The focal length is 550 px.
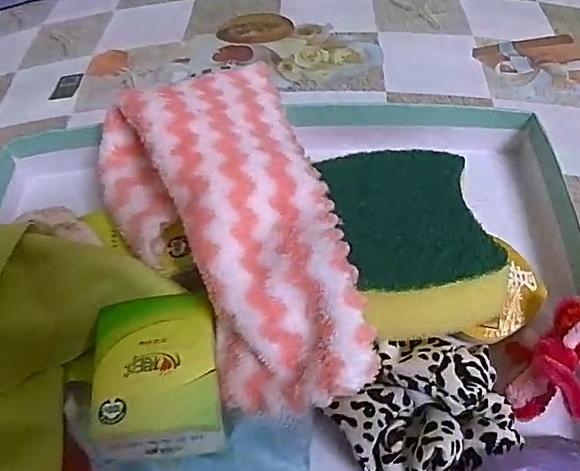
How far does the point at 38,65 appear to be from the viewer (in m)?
0.378

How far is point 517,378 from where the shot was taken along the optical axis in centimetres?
20.0

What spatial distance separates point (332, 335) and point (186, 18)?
30.7 cm

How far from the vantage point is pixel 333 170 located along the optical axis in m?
0.243

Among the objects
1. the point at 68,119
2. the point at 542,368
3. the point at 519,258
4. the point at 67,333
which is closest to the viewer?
the point at 542,368

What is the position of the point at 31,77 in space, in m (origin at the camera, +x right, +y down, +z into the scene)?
(-0.193, -0.127, 0.372)

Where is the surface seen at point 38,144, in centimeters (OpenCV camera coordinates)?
(-14.2, -5.7, 28.7)

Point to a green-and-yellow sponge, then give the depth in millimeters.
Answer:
[414, 235], 197 millimeters

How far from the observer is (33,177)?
30.2cm

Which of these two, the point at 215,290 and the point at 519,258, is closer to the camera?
the point at 215,290

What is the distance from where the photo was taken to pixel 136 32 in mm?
385

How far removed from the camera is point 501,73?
0.336 metres

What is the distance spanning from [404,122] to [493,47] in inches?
5.05

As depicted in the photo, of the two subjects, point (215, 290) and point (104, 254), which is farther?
point (104, 254)

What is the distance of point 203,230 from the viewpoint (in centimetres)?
19.3

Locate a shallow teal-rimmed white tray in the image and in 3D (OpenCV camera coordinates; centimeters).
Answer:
(564, 210), at (13.1, -1.6, 24.1)

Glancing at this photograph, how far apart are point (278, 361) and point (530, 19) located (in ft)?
1.121

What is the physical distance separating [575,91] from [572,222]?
0.145 metres

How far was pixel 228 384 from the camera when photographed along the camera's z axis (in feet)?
0.636
